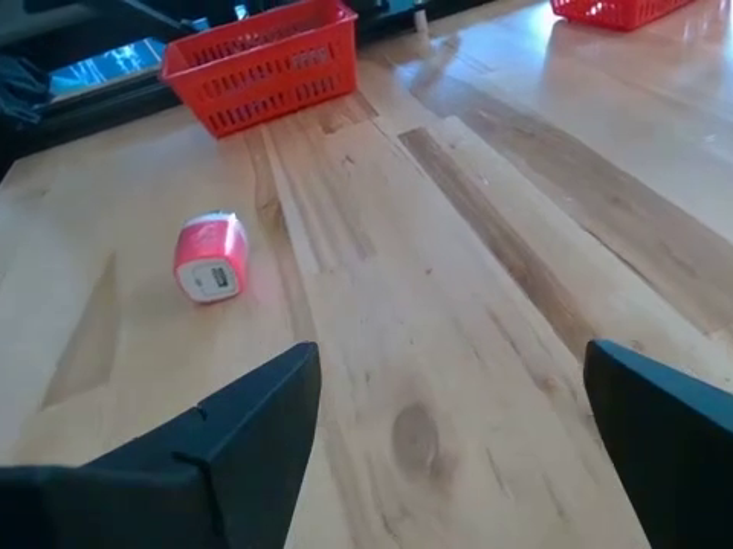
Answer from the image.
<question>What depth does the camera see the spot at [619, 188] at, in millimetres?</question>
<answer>237</answer>
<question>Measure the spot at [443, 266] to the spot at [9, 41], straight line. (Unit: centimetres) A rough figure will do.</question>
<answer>75</answer>
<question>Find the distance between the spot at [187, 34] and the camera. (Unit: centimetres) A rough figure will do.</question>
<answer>47</answer>
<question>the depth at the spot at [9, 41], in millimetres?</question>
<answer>693</answer>
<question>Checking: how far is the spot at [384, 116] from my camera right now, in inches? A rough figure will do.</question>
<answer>15</answer>
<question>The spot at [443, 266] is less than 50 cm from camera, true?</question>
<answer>Yes.</answer>
